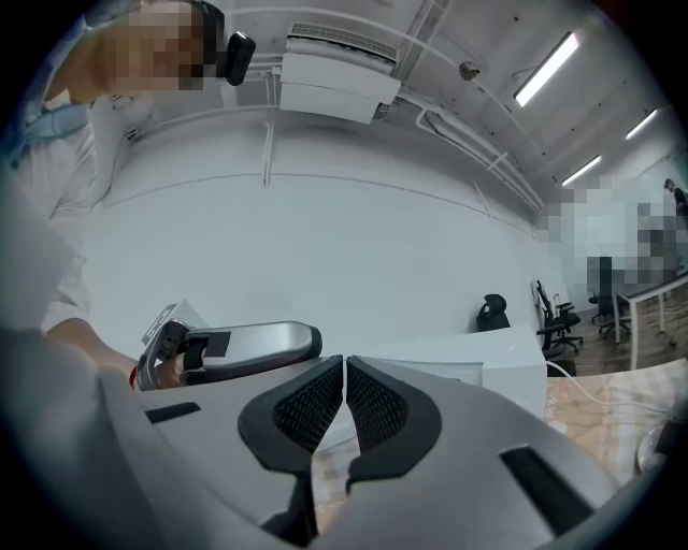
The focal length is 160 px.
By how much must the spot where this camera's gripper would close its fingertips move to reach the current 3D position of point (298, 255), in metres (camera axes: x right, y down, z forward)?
(-0.243, -0.185, 0.746)

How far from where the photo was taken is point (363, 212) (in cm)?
105.4

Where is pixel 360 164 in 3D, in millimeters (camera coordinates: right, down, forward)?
(134, -976, 1215)

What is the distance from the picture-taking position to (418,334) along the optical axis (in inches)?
35.80

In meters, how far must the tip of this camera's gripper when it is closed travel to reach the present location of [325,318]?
0.71

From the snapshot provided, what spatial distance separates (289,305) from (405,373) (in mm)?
761

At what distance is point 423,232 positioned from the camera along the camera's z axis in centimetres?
115.7

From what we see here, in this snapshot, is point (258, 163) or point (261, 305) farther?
point (258, 163)

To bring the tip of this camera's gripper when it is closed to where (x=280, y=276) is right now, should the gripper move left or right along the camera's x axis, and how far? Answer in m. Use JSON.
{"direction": "left", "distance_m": 0.323}

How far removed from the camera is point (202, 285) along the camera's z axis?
26.81 inches

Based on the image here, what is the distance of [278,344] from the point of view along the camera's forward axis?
88 millimetres

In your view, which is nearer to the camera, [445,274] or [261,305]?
[261,305]

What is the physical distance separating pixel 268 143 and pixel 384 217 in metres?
1.08

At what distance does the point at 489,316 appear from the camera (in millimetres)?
937

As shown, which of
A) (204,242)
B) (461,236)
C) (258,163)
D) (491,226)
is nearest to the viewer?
(204,242)

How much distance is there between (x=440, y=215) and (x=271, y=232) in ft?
4.54

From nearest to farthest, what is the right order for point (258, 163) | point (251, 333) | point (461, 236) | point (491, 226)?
point (251, 333) → point (258, 163) → point (461, 236) → point (491, 226)

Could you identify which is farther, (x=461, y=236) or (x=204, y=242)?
(x=461, y=236)

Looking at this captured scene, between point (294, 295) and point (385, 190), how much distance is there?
105.3cm

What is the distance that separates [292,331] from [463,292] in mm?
1401

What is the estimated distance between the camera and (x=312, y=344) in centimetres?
9.3

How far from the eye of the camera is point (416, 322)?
926 millimetres

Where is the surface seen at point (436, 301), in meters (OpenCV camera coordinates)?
(0.621, 0.147, 1.012)

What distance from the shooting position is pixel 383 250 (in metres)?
1.00

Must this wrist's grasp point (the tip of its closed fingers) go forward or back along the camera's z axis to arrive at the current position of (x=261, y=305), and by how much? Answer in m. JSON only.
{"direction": "forward", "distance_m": 0.632}

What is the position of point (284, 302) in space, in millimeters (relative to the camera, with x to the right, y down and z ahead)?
(-297, 112, 770)

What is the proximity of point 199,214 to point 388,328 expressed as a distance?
4.318 feet
